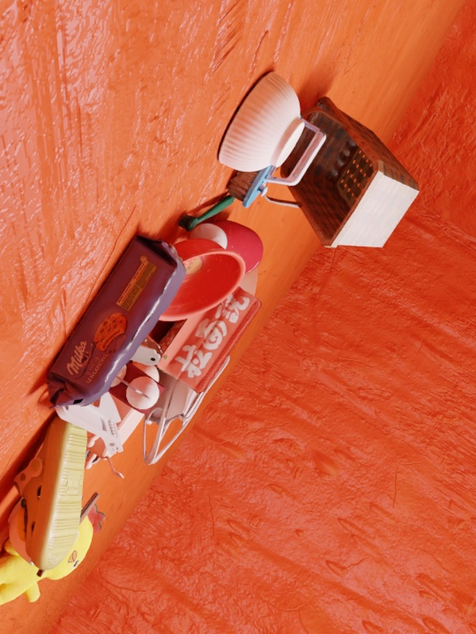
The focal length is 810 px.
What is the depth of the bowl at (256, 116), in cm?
92.5
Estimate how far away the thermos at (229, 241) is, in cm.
109.7
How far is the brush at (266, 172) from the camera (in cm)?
105.8
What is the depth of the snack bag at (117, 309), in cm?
85.1
